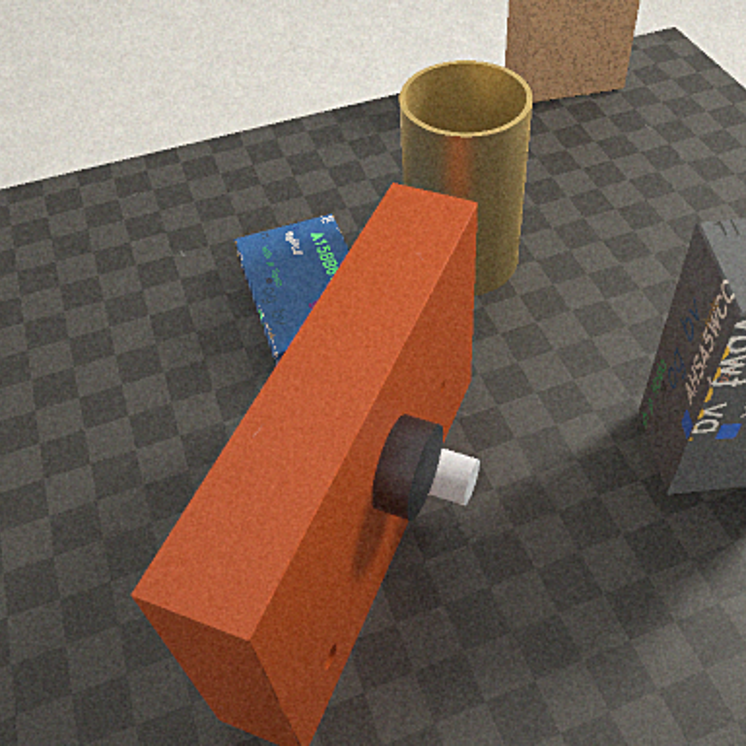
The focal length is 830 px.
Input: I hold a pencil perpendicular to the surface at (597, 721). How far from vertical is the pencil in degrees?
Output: 0 deg
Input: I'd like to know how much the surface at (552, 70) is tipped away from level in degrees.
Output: 90 deg
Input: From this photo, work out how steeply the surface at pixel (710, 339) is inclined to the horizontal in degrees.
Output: 90 deg
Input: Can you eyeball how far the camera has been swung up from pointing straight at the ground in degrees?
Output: 39 deg
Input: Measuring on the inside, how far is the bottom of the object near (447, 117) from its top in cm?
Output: 8.6 cm
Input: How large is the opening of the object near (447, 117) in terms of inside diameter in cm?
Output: 4.9 cm
